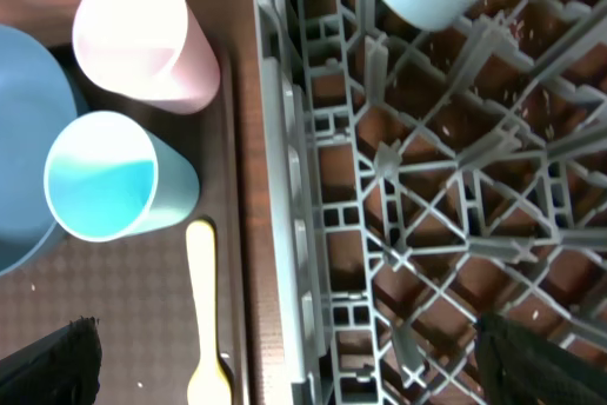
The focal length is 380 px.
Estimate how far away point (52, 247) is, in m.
0.30
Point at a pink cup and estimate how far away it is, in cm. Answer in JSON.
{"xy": [144, 52], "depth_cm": 27.0}
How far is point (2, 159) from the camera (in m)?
0.34
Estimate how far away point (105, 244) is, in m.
0.31
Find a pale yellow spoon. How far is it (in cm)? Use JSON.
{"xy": [208, 389], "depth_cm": 28.0}
